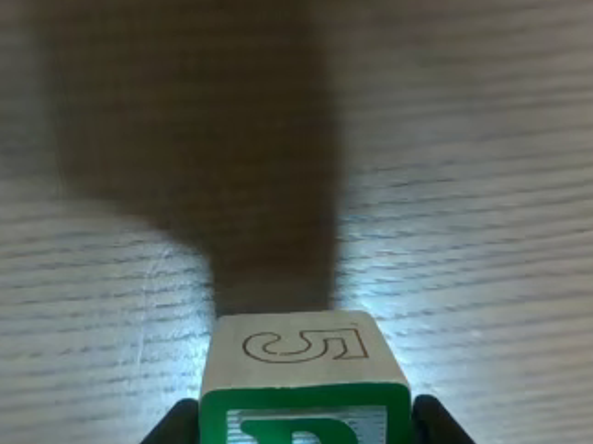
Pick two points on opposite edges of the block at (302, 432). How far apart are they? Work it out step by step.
Real size ~ 2.9 cm
Opposite edges: (201, 432), (408, 432)
Size in pixels = 408 - 201 = 207 px
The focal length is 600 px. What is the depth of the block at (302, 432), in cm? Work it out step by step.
Distance = focal length * real size / size in pixels = 600 * 2.9 / 207 = 8.4 cm
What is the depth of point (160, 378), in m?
0.133
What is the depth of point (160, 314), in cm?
12.7
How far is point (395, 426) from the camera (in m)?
0.084
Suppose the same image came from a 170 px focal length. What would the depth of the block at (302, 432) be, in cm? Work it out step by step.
Distance = focal length * real size / size in pixels = 170 * 2.9 / 207 = 2.4 cm
